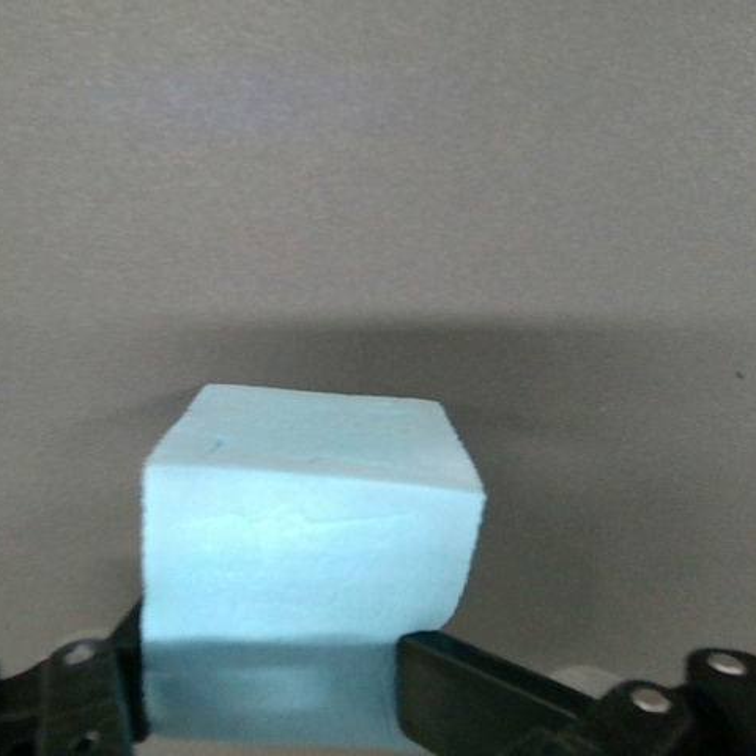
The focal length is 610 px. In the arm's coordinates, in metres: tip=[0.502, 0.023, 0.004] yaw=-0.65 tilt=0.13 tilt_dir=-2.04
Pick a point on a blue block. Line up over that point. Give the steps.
Blue block: at (312, 537)
Going straight down, the gripper lands at: (309, 615)
Offset right in the image: about 0.004 m
Offset up in the image: about 0.048 m
Image right, in the arm's axes = (cos(yaw), sin(yaw)) = (cos(-0.65), sin(-0.65)) = (0.796, -0.605)
Image up, in the arm's axes = (-sin(yaw), cos(yaw)) = (0.605, 0.796)
Move = offset right * image right + offset up * image up = 0.004 * (0.796, -0.605) + 0.048 * (0.605, 0.796) = (0.032, 0.036) m
Target = tip + move = (0.502, 0.023) + (0.032, 0.036) = (0.534, 0.059) m
Distance to move = sqrt(0.032^2 + 0.036^2) = 0.048 m
Lined up before the move (within 0.02 m)? 0.048 >= 0.02, so no
